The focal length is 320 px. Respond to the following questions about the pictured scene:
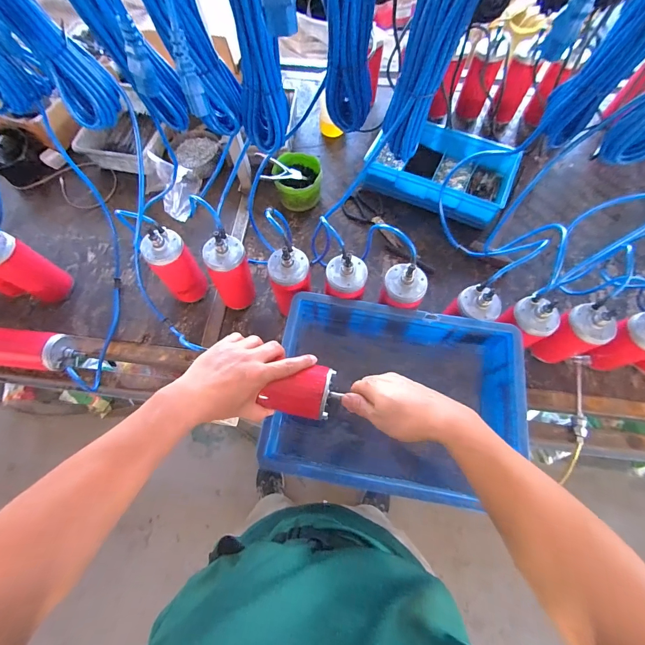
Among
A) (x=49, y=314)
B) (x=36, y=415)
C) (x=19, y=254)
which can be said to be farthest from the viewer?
(x=36, y=415)

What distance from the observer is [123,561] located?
1.153 metres

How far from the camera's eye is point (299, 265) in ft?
1.869

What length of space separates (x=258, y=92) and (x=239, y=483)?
50.49 inches

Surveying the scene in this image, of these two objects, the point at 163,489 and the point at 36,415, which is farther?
the point at 36,415

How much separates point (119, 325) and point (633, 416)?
1.099 meters

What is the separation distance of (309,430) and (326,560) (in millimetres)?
266

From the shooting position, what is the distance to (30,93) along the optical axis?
462mm

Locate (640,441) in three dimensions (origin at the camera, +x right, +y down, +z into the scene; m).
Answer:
(0.620, 0.233, 0.624)

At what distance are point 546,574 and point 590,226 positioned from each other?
0.789 m

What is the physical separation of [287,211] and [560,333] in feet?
2.186

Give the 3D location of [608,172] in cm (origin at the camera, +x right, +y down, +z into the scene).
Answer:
(76.5, -40.2, 85.7)

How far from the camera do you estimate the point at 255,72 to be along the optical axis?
0.384 m

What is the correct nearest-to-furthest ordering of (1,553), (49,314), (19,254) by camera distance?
(1,553) < (19,254) < (49,314)

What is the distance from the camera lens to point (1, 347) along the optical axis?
0.654 m

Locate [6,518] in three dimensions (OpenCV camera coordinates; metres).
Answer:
(-0.262, 0.163, 0.266)

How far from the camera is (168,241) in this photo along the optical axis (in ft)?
1.912

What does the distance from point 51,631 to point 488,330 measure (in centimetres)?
158.1

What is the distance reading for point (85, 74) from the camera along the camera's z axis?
0.427 meters

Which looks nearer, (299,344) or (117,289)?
(299,344)

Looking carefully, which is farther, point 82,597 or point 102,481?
point 82,597

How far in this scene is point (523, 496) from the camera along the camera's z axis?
298 mm

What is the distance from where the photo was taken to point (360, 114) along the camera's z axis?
1.448 feet
